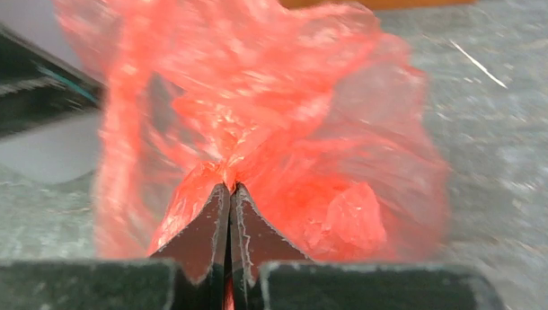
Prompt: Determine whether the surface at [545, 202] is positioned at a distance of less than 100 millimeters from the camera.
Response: no

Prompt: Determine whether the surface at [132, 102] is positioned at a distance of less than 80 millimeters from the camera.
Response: no

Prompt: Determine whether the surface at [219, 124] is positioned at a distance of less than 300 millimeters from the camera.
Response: yes

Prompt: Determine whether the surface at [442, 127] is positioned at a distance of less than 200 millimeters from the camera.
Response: no

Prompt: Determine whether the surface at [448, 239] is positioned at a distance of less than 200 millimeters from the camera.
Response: no

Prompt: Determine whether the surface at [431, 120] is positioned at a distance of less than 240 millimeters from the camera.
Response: no

